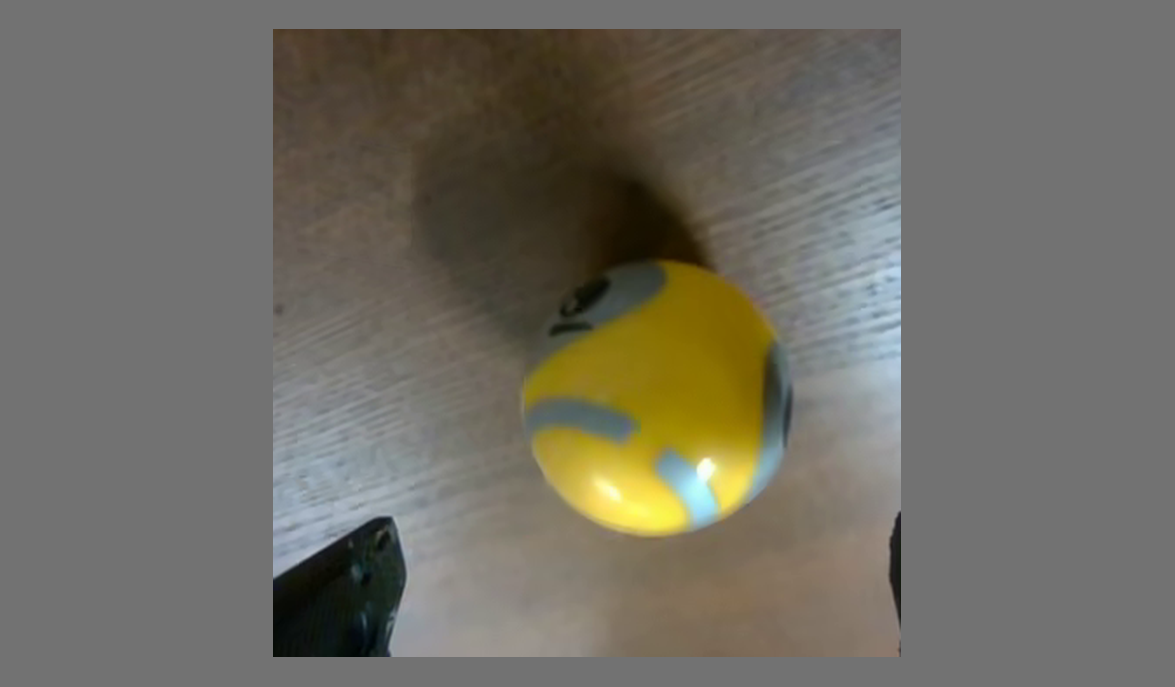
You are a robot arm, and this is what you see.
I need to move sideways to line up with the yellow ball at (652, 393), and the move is 0.004 m to the right.
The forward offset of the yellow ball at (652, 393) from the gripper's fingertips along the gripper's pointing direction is 0.014 m.
